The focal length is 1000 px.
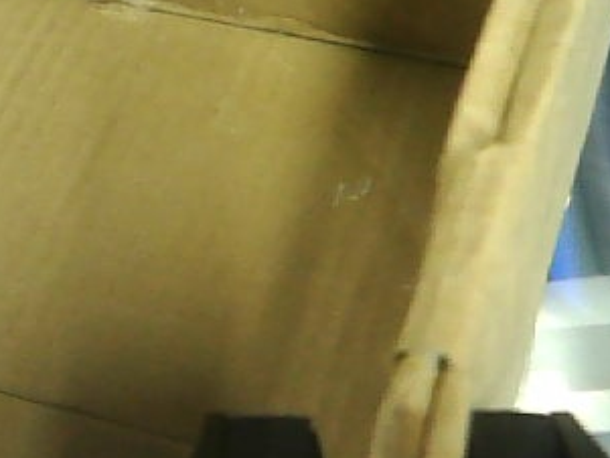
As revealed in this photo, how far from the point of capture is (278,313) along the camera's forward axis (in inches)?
11.96

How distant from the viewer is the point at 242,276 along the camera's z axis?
12.26 inches

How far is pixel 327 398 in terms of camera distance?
0.289 m

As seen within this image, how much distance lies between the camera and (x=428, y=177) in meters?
0.318

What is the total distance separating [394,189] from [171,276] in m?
0.075

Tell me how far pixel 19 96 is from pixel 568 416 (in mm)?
285

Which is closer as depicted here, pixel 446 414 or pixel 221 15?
pixel 446 414

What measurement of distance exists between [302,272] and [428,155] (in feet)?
0.184

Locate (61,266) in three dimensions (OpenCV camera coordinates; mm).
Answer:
(-76, 12, 323)

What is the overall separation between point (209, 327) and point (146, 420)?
0.032m

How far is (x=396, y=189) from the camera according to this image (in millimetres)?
317

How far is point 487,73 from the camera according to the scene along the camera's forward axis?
114 millimetres

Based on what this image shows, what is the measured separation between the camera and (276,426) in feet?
0.352

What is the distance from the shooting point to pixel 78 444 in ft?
0.970

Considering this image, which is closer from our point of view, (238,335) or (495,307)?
(495,307)

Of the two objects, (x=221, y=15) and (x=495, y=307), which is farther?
(x=221, y=15)

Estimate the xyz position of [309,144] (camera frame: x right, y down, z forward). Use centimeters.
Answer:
(0.1, -2.8, 33.0)

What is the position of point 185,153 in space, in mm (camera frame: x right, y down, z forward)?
(-39, -25, 335)

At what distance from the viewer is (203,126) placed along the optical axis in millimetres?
339

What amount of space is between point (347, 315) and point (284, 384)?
0.028 meters

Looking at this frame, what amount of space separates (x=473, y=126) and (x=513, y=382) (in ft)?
0.212
